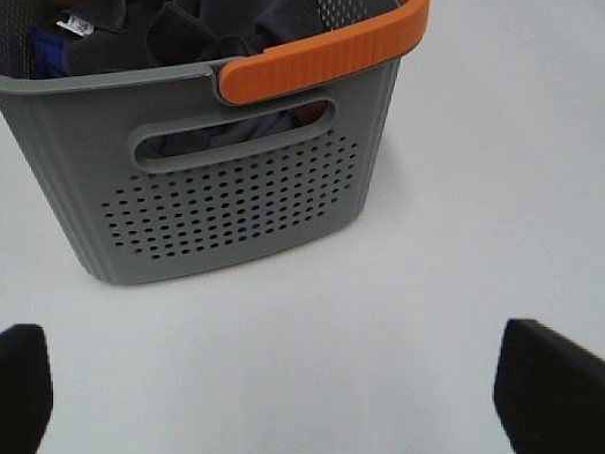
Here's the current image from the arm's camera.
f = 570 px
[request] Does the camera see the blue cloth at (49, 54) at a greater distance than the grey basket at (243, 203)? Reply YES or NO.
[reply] YES
